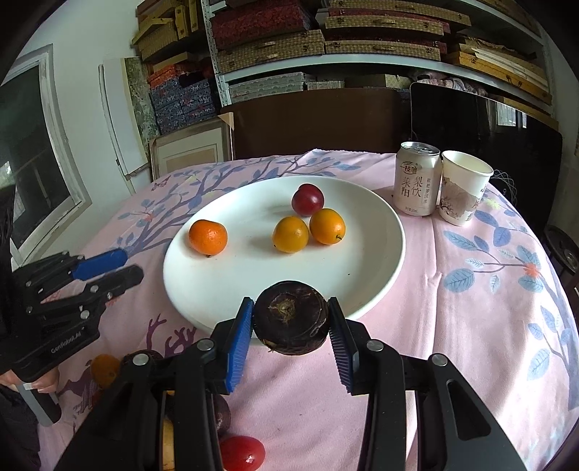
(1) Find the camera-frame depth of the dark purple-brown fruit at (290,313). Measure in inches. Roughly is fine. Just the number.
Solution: 4
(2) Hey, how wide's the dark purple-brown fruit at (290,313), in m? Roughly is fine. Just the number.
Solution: 0.04
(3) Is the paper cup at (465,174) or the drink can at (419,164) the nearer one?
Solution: paper cup
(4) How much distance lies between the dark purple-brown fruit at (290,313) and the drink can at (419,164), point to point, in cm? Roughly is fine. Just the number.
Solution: 23
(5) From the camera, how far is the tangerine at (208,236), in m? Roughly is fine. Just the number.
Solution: 0.23
